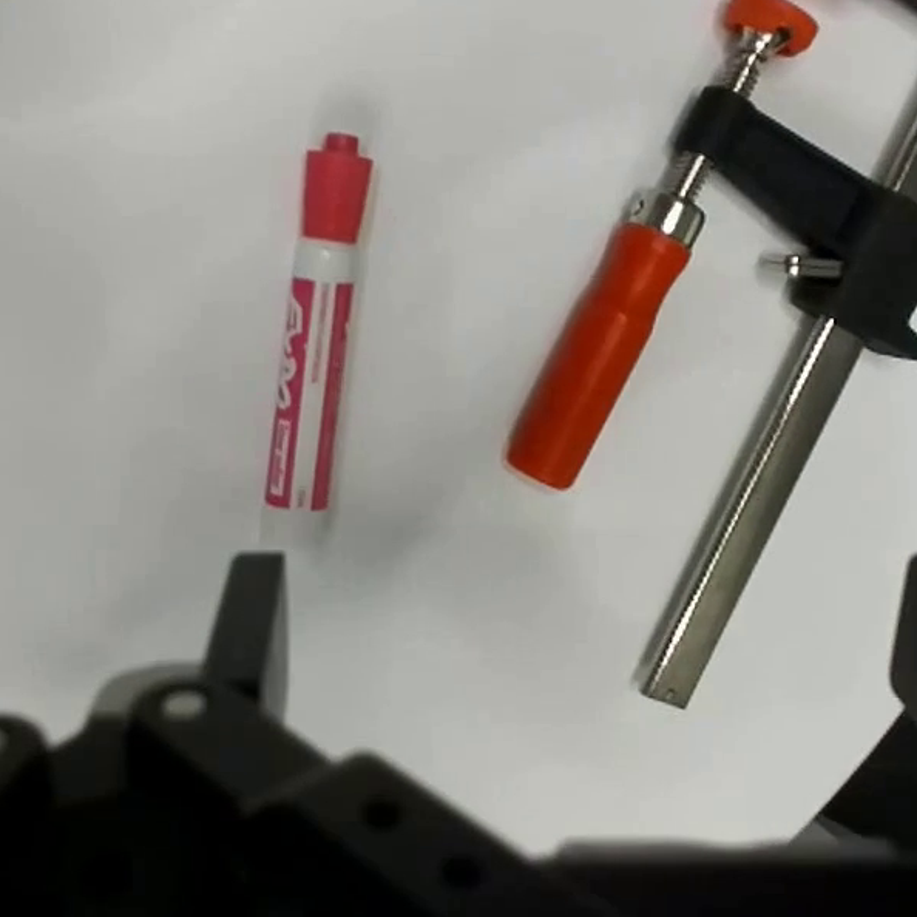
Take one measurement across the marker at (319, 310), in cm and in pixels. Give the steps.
Physical size ≈ 10.7 cm
Edge pixels: (294, 511), (342, 132)
Size in the image = sqrt((342 - 294)^2 + (511 - 132)^2) = 382 px
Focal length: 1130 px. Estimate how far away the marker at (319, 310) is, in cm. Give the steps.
Distance = focal length * physical size / size in the image = 1130 * 10.7 / 382 = 31.7 cm
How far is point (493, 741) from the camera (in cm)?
37.6
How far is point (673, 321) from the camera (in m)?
0.357
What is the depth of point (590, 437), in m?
0.340
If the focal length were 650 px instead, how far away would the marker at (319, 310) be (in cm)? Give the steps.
Distance = focal length * physical size / size in the image = 650 * 10.7 / 382 = 18.2 cm
